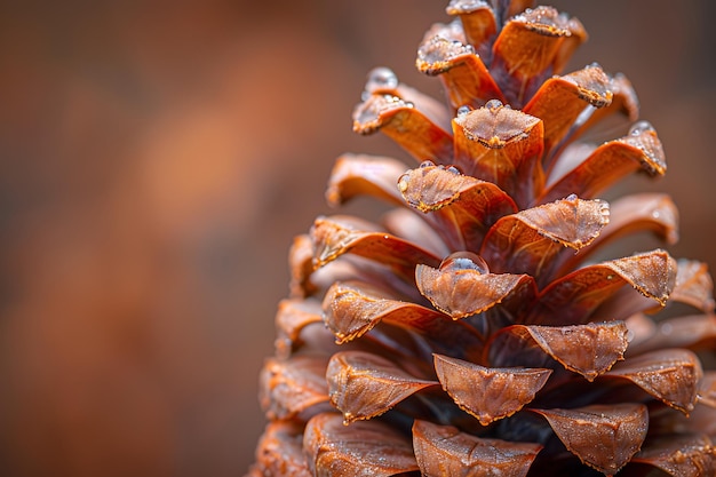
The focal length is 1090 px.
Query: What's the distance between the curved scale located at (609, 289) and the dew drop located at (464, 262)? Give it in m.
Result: 0.016 m
